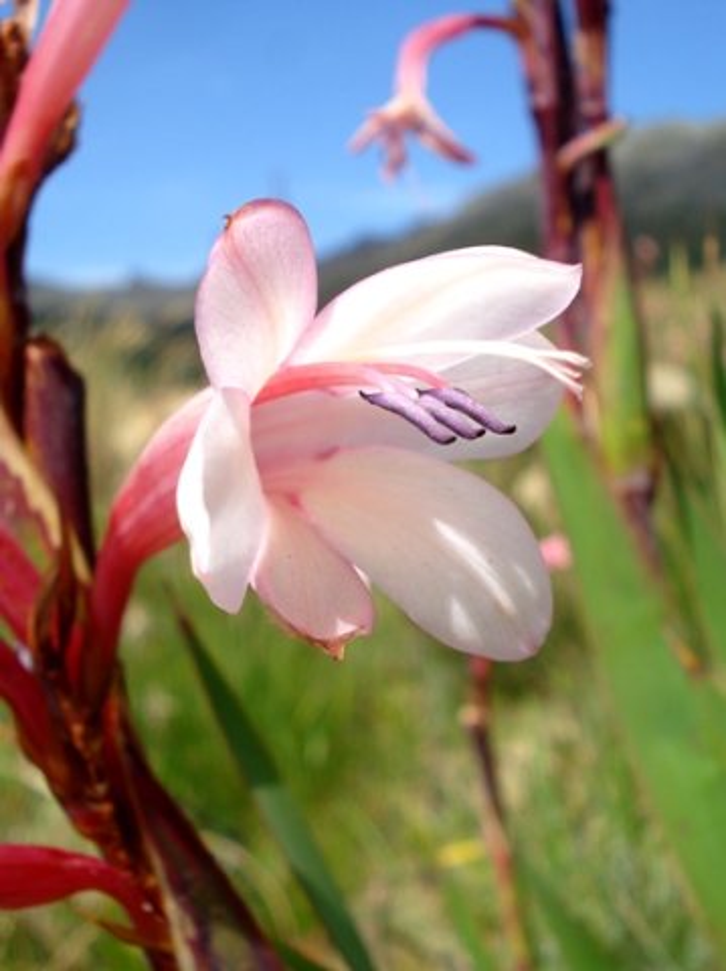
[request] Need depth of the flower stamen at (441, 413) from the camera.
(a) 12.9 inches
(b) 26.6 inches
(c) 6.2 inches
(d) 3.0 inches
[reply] (c)
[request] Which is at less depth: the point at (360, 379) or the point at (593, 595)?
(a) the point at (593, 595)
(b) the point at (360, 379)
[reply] (b)
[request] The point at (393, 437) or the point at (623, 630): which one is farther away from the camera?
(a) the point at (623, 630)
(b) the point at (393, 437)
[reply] (a)
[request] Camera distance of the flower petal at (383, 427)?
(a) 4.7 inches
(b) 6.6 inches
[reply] (b)
